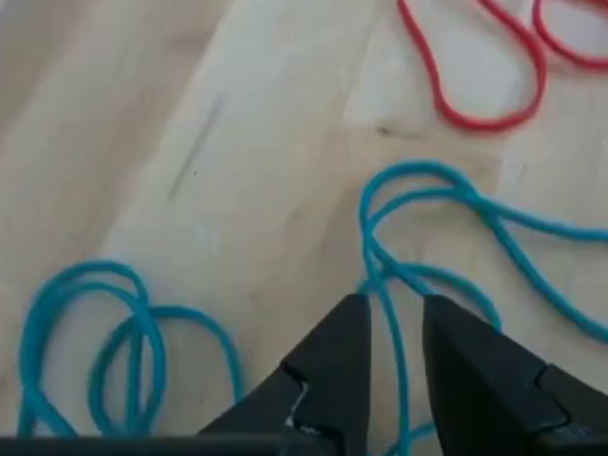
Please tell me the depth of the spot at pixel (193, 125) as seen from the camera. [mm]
It's 155 millimeters away.
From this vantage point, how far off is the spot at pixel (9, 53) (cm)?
Approximately 17.9 centimeters.
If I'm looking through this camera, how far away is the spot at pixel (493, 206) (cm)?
It's roughly 12.8 centimeters from the lens.
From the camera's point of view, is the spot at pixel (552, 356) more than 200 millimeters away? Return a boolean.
false
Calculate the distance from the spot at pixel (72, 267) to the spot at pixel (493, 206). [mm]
I get 102 millimeters.
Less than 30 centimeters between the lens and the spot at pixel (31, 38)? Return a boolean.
true
